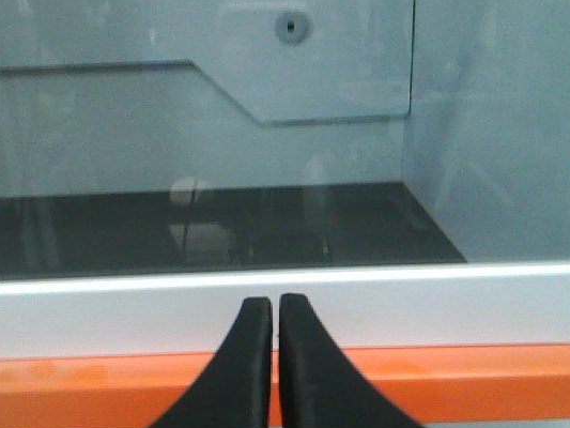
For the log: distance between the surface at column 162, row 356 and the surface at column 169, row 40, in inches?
Around 28.9 in
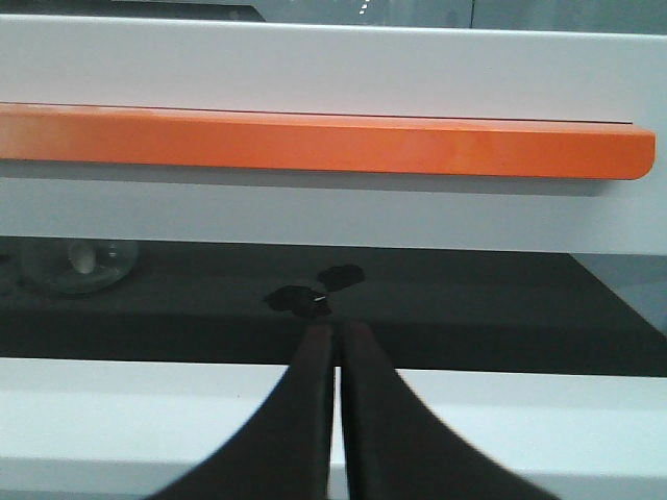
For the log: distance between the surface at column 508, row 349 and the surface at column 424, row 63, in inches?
Around 8.1 in
